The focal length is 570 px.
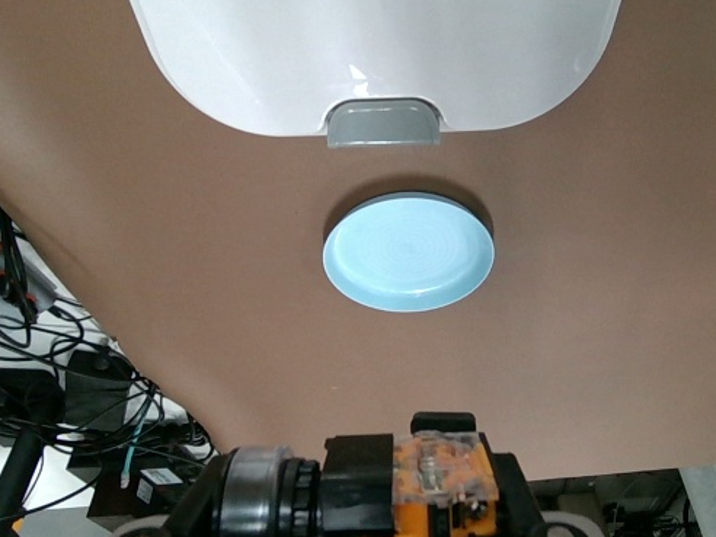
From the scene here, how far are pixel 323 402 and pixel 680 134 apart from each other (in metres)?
0.644

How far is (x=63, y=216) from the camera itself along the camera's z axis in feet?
1.971

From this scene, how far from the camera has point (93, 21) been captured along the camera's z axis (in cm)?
44.0

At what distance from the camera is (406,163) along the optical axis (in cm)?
53.6

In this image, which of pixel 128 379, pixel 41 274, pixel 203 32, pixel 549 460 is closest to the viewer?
pixel 203 32

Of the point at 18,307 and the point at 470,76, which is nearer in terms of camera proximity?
the point at 470,76

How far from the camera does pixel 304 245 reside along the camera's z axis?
629 millimetres

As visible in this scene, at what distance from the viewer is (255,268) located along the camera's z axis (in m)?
0.659

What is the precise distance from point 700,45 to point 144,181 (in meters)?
0.509

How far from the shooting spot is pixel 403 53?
288mm

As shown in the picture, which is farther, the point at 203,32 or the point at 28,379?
the point at 28,379

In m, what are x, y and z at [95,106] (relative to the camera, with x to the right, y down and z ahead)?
(-0.225, -0.139, 0.499)

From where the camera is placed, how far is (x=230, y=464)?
140mm

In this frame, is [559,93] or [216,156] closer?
[559,93]

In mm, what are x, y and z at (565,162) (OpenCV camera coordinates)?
(200, -102, 528)

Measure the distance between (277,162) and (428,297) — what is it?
253 millimetres

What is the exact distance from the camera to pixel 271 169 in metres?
0.548

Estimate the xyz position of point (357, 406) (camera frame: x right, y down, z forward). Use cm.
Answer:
(0.0, 22.6, 92.5)

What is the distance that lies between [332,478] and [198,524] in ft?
0.099

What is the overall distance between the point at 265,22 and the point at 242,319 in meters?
0.507

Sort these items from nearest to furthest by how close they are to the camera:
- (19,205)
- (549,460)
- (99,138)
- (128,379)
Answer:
1. (99,138)
2. (19,205)
3. (128,379)
4. (549,460)

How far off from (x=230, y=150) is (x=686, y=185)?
45.1cm

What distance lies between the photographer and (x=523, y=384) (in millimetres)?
864
